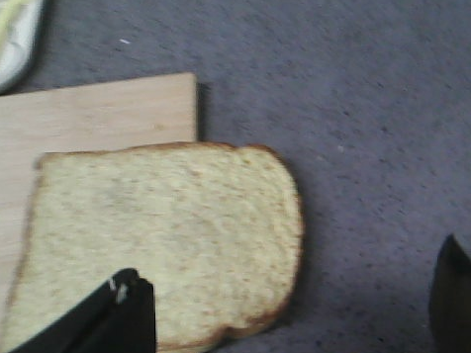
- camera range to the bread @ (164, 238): 25.3 centimetres
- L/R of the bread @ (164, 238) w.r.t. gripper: Left
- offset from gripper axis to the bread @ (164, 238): 6.3 centimetres to the left; 5.3 centimetres down
